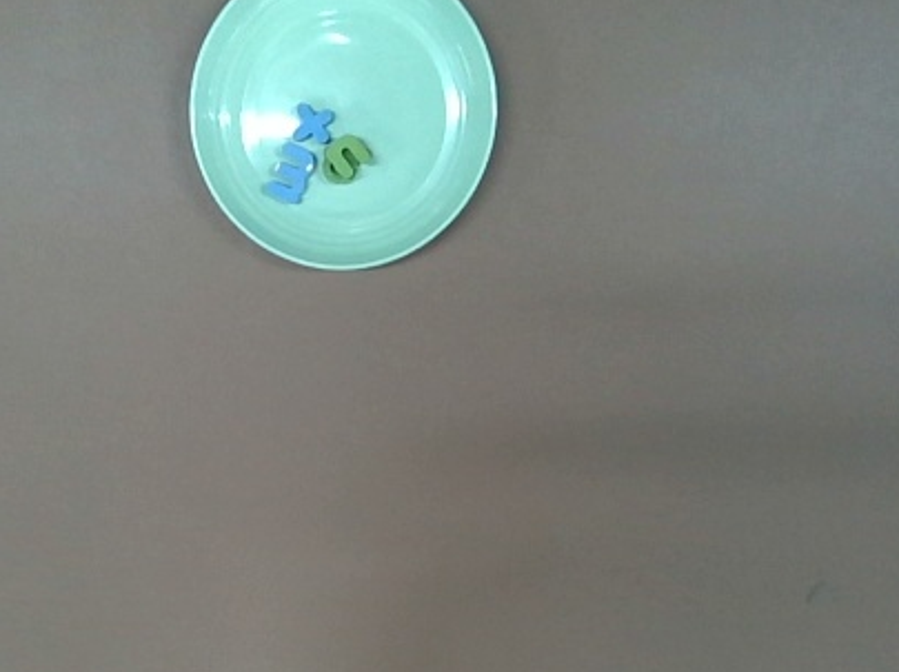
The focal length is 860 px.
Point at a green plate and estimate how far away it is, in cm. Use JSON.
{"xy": [345, 29], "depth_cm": 56.2}
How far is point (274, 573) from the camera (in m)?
0.671
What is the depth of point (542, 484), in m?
0.641
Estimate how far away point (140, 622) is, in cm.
68.9
